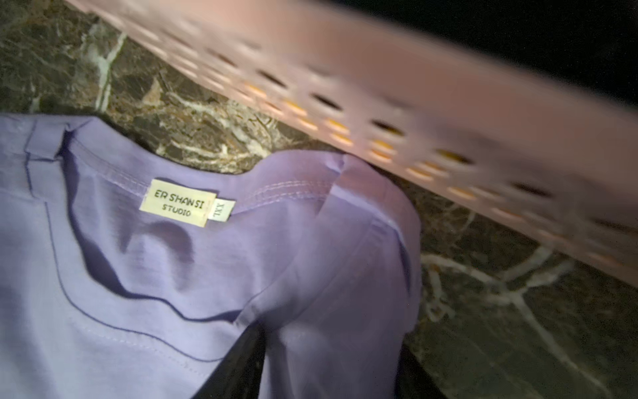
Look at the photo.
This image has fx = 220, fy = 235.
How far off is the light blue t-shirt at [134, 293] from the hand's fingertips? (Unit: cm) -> approximately 9.0 cm
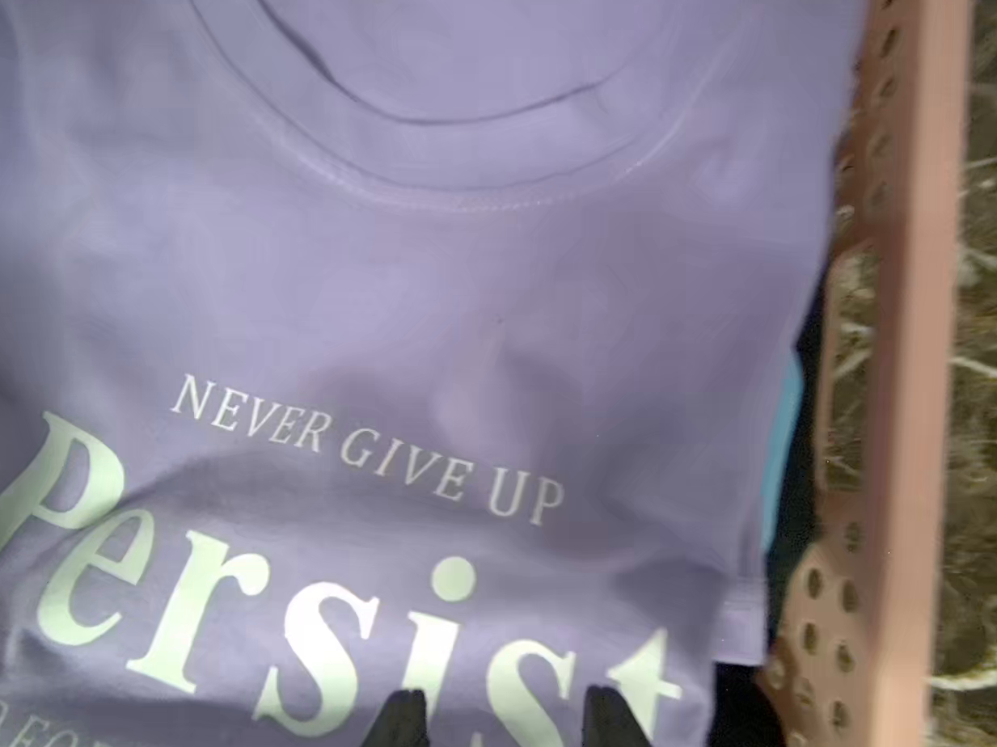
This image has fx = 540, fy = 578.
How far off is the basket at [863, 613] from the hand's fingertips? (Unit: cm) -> approximately 10.0 cm
